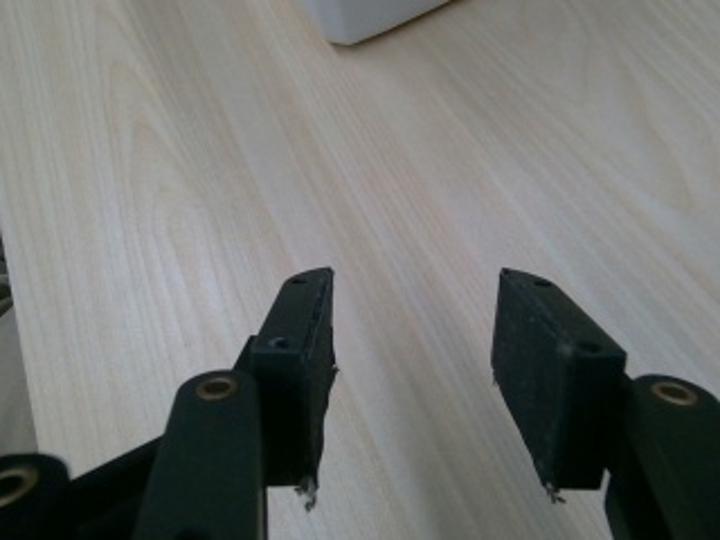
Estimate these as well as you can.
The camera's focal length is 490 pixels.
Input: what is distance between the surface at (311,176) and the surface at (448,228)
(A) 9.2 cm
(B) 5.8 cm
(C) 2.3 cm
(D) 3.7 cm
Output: B
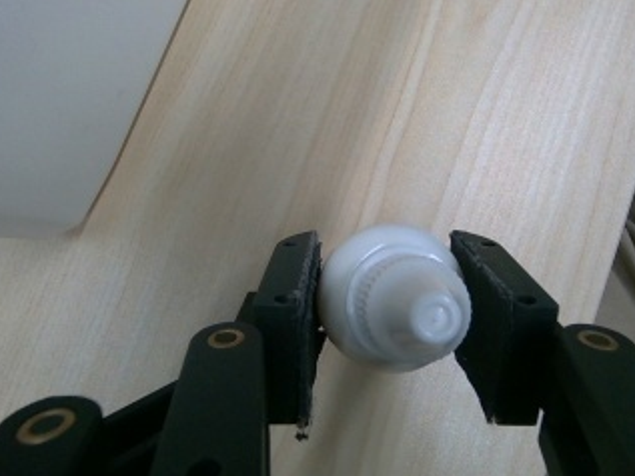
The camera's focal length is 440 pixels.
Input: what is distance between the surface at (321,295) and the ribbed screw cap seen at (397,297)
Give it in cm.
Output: 1.9 cm.
